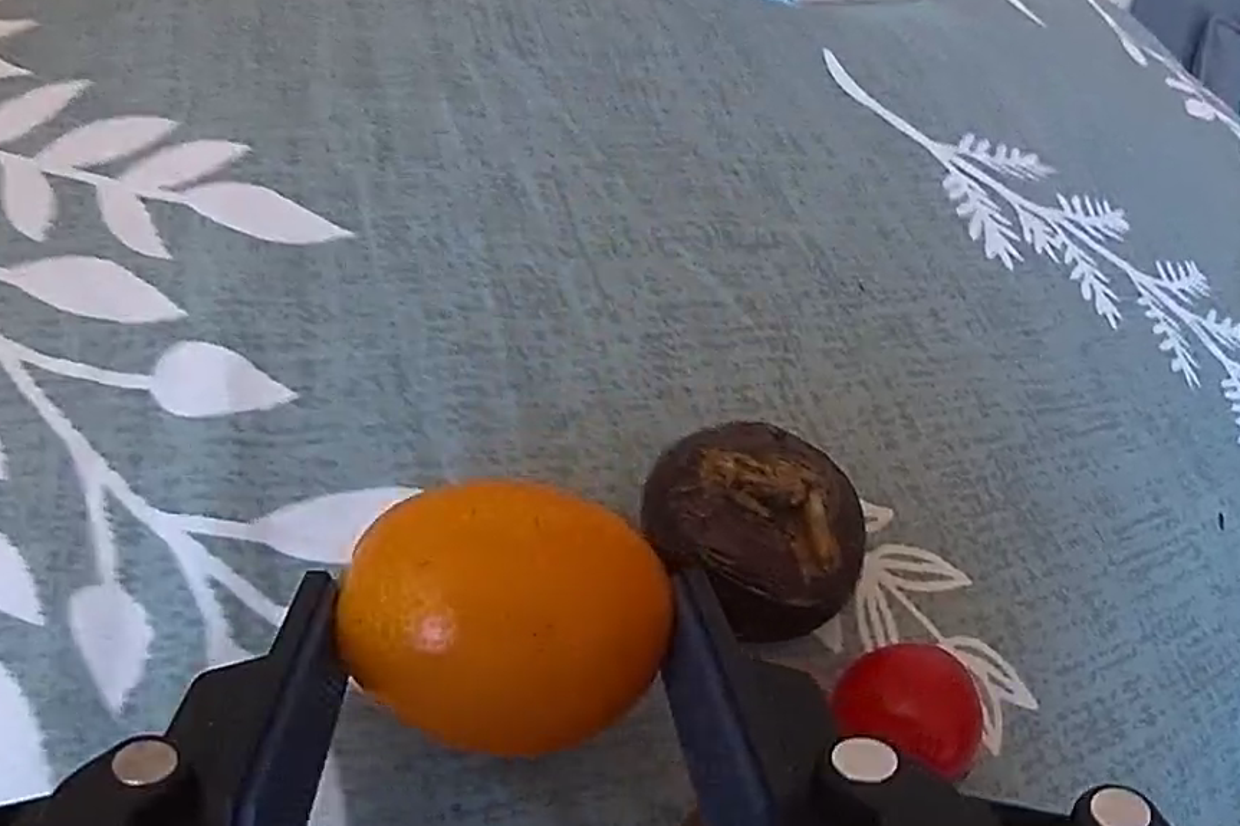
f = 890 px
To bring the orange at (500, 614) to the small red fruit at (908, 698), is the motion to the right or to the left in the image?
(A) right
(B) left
(A)

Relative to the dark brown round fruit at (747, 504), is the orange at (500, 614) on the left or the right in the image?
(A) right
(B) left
(B)

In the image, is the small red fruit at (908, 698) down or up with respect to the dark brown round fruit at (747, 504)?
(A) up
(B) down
(B)

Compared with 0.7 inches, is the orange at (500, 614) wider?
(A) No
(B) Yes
(B)

